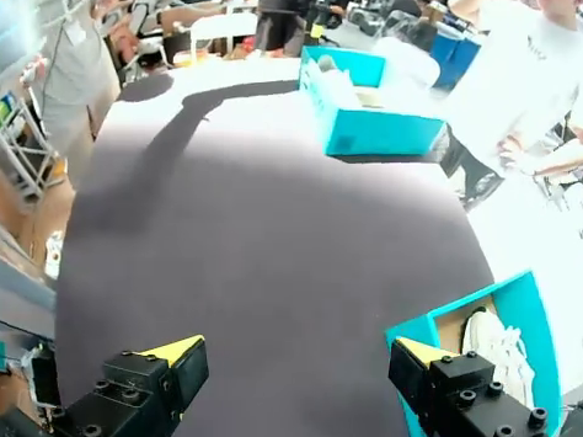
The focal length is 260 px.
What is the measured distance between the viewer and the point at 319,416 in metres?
0.314

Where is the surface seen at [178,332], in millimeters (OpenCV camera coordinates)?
(-188, 183, 367)

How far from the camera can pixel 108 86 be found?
0.817 meters

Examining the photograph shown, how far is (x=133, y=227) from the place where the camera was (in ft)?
1.512

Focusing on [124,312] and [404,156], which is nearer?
[124,312]

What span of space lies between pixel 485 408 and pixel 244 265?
1.388ft

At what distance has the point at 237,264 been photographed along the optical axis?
0.441 m

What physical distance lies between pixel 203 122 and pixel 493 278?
0.838 metres

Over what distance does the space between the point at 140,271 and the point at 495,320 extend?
665 millimetres

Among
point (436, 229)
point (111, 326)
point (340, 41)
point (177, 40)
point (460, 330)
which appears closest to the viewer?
point (111, 326)

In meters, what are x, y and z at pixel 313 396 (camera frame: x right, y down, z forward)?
(0.032, 0.275, 0.332)

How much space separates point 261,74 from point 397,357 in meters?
0.927

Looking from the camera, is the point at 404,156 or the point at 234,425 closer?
the point at 234,425

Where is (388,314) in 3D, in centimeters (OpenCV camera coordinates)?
(17.1, 16.7, 41.3)

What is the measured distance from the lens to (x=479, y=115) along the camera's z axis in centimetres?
68.5

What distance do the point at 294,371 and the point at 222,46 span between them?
2.811m

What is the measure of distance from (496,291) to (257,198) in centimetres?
55.9

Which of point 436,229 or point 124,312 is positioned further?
point 436,229

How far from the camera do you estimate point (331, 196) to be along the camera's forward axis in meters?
0.538

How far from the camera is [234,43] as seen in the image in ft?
7.405

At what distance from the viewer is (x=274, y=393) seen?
33.2 cm

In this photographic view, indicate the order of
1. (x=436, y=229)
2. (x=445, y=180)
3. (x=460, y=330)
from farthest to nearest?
(x=445, y=180)
(x=436, y=229)
(x=460, y=330)

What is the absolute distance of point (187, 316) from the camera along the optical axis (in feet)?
1.256
